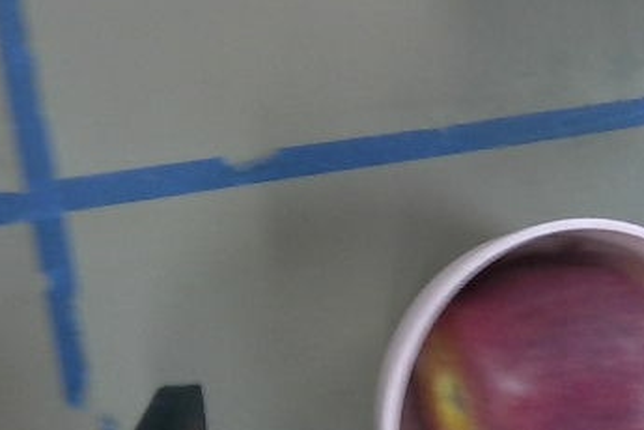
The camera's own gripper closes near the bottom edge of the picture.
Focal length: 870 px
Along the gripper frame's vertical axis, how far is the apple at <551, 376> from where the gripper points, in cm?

Down: 2.5 cm.

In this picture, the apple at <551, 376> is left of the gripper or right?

Right.

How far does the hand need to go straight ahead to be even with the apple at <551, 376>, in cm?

7.5 cm.

